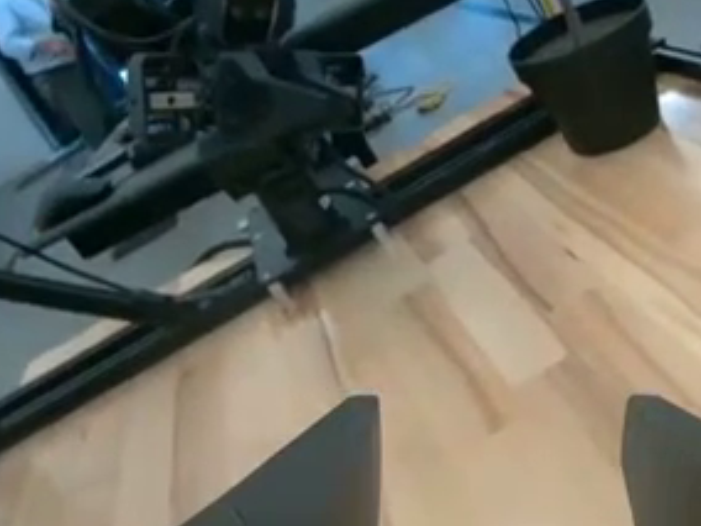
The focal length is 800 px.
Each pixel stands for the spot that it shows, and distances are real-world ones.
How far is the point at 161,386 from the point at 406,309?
23.9 cm

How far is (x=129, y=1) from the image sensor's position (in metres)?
0.548

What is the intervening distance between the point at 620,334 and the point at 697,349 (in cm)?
5.1

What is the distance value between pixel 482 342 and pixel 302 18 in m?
0.654

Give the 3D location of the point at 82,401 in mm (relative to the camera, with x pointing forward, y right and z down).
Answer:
(763, -243, 128)

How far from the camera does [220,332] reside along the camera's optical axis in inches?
29.31

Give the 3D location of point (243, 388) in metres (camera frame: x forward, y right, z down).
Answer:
(0.632, -0.081, 0.098)

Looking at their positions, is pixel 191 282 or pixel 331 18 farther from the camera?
pixel 331 18

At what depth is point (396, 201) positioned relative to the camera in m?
0.750

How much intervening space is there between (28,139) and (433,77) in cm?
335.6

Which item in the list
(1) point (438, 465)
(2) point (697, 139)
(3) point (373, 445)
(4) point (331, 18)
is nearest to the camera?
(3) point (373, 445)

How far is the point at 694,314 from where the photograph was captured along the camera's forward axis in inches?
17.04

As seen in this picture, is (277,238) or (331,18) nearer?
(277,238)

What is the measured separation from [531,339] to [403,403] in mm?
91

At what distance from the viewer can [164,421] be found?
25.81 inches

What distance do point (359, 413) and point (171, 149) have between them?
109.3 centimetres

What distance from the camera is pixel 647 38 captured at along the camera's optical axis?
24.46 inches

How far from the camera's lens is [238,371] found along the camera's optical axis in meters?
0.659

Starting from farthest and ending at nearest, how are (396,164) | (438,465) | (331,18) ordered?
(331,18), (396,164), (438,465)

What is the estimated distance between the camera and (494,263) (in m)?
0.600

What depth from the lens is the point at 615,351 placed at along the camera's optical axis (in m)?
0.442

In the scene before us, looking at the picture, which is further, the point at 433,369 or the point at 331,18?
the point at 331,18

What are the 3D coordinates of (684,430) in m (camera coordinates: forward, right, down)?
(0.089, 0.039, 0.019)
